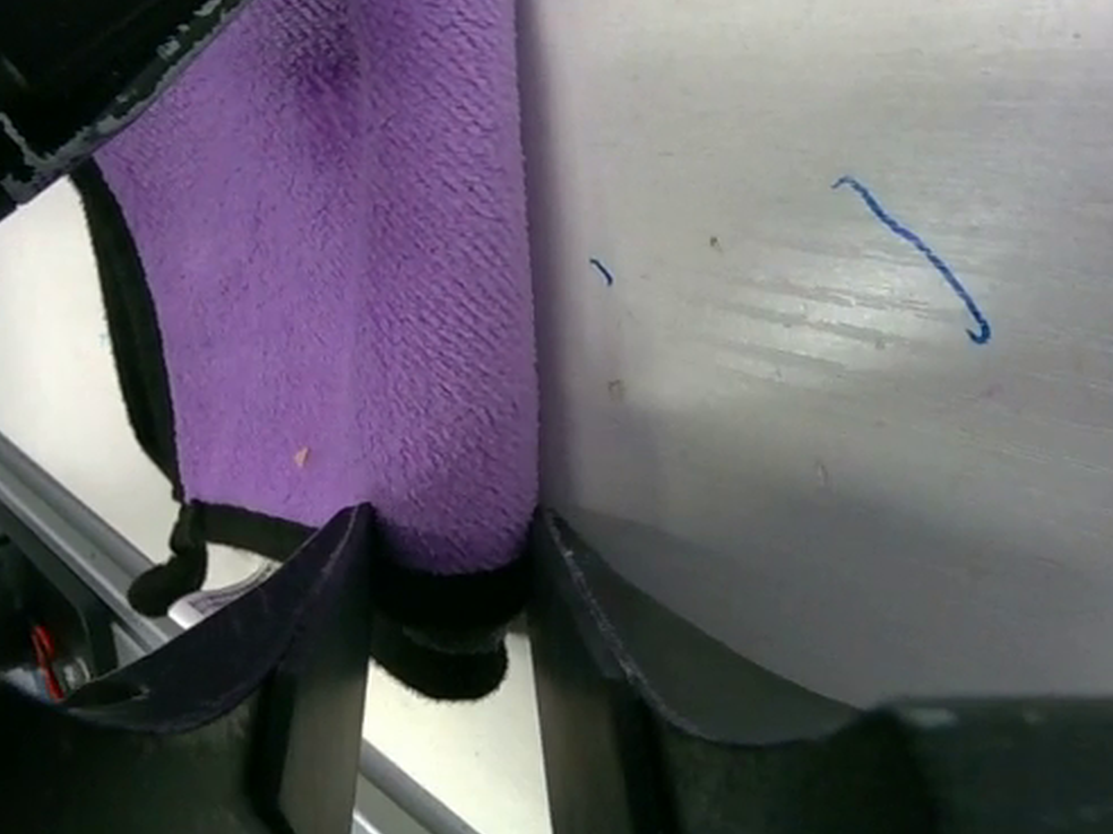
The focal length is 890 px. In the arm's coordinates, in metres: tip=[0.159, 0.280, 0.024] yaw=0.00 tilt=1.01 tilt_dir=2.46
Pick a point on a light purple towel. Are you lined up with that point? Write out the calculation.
Light purple towel: at (320, 188)
Spot straight below the gripper: (448, 530)
Error right in the image ~ -0.041 m
Error up in the image ~ 0.053 m
Image right, in the arm's axes = (cos(yaw), sin(yaw)) = (cos(0.00), sin(0.00)) = (1.000, 0.000)
Image up, in the arm's axes = (-sin(yaw), cos(yaw)) = (0.000, 1.000)
Move = error right * image right + error up * image up = -0.041 * (1.000, 0.000) + 0.053 * (0.000, 1.000) = (-0.041, 0.053) m
Target = tip + move = (0.159, 0.280) + (-0.041, 0.053) = (0.118, 0.333) m
Distance to move = sqrt((-0.041)**2 + 0.053**2) = 0.067 m
Lined up (within 0.02 m)? 0.067 >= 0.02, so no
